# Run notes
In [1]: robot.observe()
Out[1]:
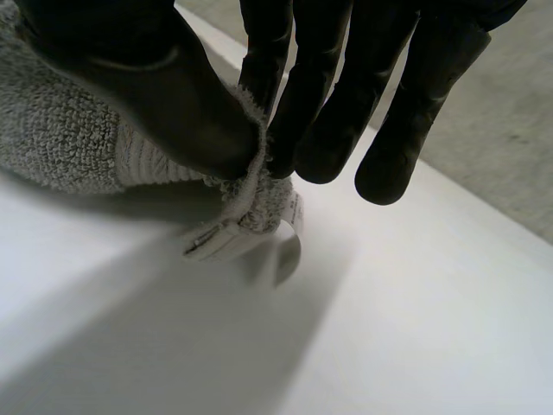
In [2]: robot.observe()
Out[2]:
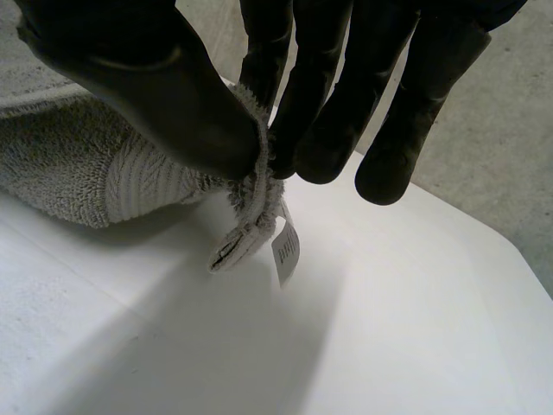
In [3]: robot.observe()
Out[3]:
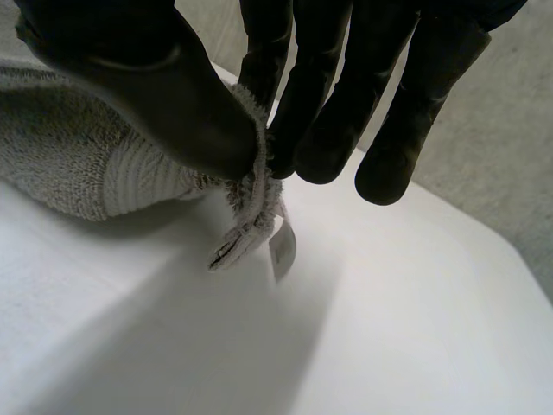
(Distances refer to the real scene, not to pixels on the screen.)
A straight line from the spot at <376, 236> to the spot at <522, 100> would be 391 millimetres long.
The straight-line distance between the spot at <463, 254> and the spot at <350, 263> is 233 millimetres.
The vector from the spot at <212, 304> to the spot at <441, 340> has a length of 180 millimetres.
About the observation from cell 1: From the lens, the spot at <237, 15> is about 679 millimetres away.
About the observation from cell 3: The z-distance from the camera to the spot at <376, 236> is 340 millimetres.
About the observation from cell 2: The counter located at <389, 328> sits 233 millimetres from the camera.
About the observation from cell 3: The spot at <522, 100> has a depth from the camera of 525 millimetres.
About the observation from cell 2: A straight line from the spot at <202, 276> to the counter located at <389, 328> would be 134 millimetres long.
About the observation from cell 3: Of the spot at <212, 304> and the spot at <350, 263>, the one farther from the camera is the spot at <350, 263>.
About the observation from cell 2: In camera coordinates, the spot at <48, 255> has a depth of 161 millimetres.
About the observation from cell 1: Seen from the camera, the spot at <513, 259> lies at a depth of 396 millimetres.
